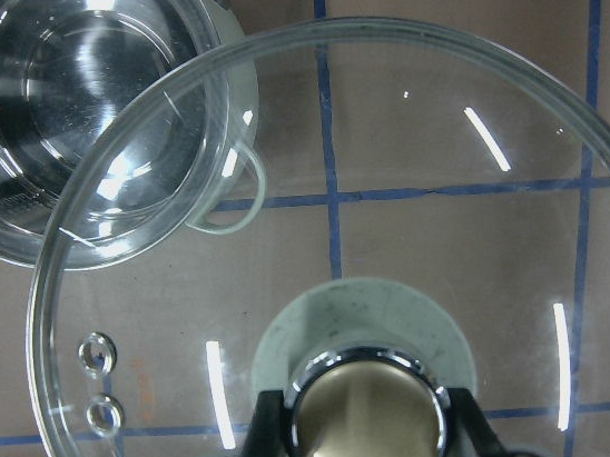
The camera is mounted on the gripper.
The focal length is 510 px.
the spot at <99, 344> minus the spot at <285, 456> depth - 7 centimeters
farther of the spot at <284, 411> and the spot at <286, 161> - the spot at <286, 161>
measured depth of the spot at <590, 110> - 19 centimeters
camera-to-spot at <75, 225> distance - 20 centimeters
